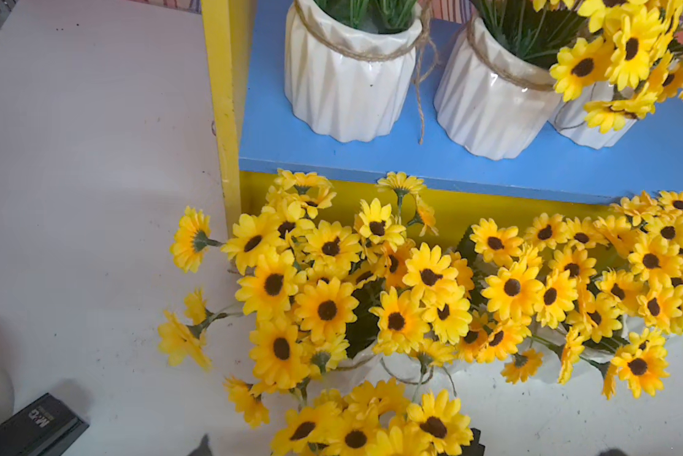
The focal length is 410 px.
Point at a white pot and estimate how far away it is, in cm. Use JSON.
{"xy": [492, 115], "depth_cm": 30.2}
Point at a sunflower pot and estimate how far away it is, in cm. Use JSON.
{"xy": [569, 123], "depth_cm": 35.8}
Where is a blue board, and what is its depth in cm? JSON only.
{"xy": [667, 156], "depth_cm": 41.3}
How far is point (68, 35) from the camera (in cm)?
46.0
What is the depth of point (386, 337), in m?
0.238
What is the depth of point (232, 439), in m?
0.313
